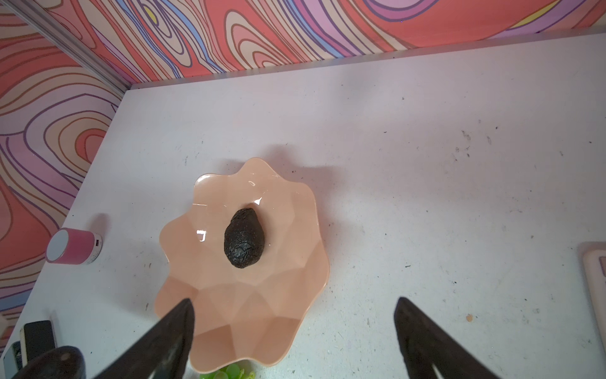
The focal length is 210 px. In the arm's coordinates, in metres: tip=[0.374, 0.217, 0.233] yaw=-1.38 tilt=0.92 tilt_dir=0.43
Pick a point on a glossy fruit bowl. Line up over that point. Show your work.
Glossy fruit bowl: at (253, 302)
Where the gripper would land: (339, 293)
Error right in the image ≈ -0.122 m
Error up in the image ≈ -0.010 m
Image right, in the arm's axes = (cos(yaw), sin(yaw)) = (cos(-1.38), sin(-1.38)) = (0.190, -0.982)
Image up, in the arm's axes = (-sin(yaw), cos(yaw)) = (0.982, 0.190)
Move = error right · image right + error up · image up = -0.122 · (0.190, -0.982) + (-0.010) · (0.982, 0.190) = (-0.033, 0.118) m
Goal = tip + move = (0.374, 0.217) + (-0.033, 0.118) = (0.341, 0.335) m
Distance to move = √((-0.033)² + 0.118²) = 0.123 m
Already lined up (within 0.02 m)? 0.123 ≥ 0.02, so no
